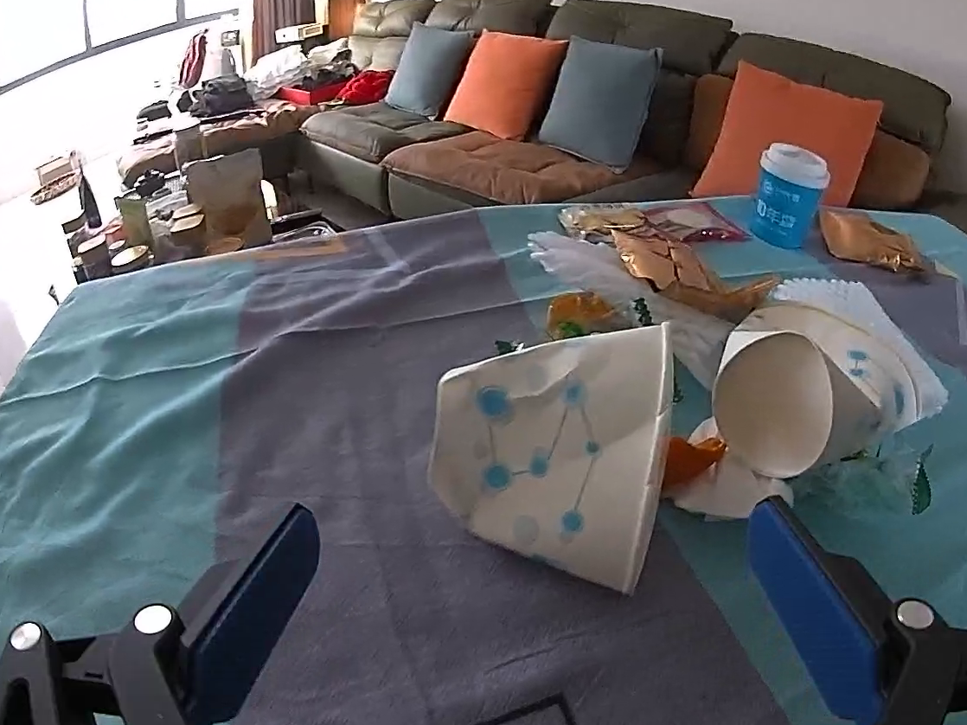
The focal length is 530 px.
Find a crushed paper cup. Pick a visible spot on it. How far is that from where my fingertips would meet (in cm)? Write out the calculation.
Where the fingertips would meet: pixel (531, 492), depth ≈ 13.1 cm
Crushed paper cup: pixel (553, 452), depth ≈ 17.2 cm
Forward = object depth - fingertip depth = 17.2 - 13.1 = 4.1 cm
Right of the fingertips ≈ 0.7 cm
Down from the fingertips ≈ -0.3 cm
Straight-line distance = √(forward² + right² + down²) = √(4.1² + 0.7² + (-0.3)²) = 4.2 cm
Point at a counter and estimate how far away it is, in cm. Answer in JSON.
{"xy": [122, 419], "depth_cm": 20.9}
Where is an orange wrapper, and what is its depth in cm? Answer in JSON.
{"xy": [688, 461], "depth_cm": 18.9}
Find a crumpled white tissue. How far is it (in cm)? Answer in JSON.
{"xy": [726, 491], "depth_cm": 18.0}
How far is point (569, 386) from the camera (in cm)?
17.3
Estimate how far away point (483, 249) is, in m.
0.357
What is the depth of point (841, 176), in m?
1.097
